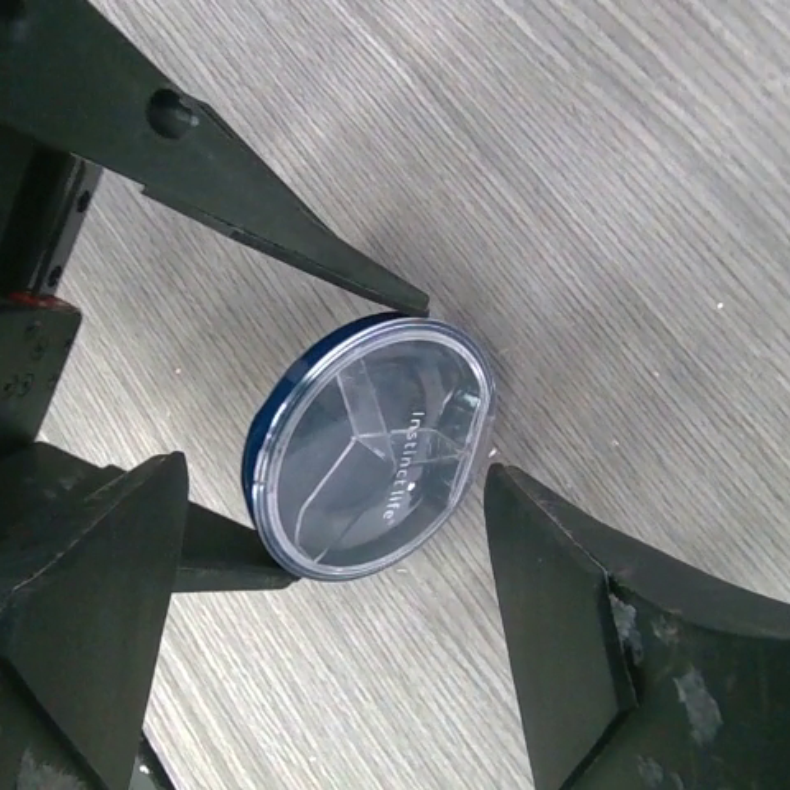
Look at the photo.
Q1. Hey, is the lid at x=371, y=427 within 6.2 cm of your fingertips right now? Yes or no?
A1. yes

